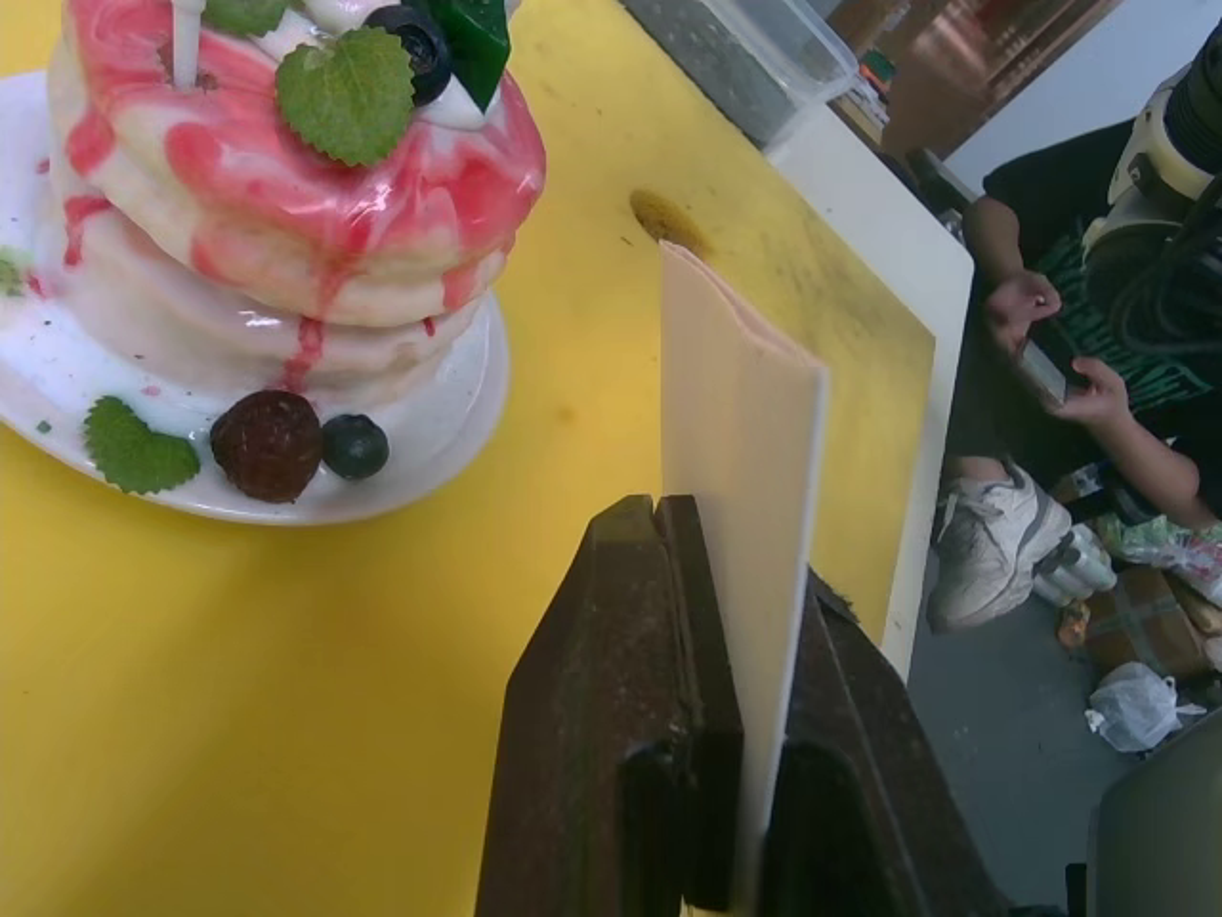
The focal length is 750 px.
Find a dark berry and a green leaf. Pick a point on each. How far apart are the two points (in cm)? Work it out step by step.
Dark berry: pixel (270, 438), depth ≈ 12.4 cm
Green leaf: pixel (340, 94), depth ≈ 10.1 cm
Difference in the image plane ≈ 5.0 cm
Depth difference = 12.4 − 10.1 = 2.3 cm
Distance = √(difference in the image plane² + depth difference²) = √(5.0² + 2.3²) = 5.5 cm
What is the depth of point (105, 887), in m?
0.106
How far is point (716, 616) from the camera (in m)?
0.066
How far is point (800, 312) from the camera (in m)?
0.333
